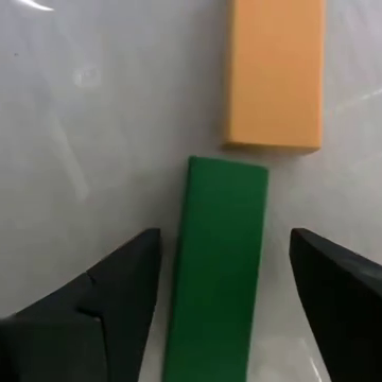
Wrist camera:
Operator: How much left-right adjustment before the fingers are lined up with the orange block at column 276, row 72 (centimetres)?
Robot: right: 1.1 cm
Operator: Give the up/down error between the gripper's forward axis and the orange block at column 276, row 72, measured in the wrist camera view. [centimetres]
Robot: up: 5.2 cm
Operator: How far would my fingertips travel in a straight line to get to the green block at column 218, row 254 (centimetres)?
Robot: 2.1 cm
